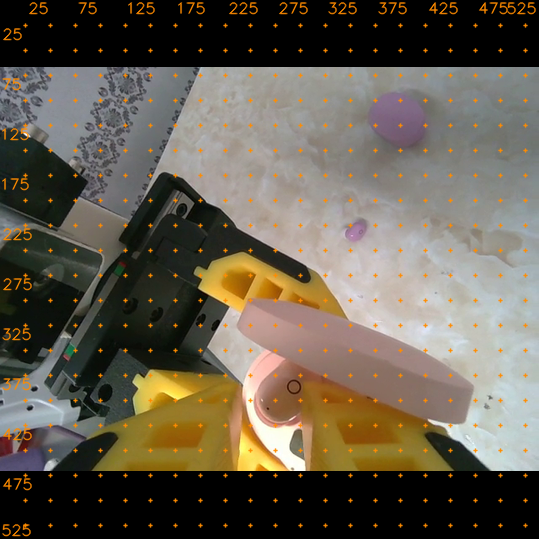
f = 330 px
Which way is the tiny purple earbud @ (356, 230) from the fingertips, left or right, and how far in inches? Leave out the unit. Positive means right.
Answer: 3.6
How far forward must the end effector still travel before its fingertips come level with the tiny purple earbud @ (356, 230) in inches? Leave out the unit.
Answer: 10.4
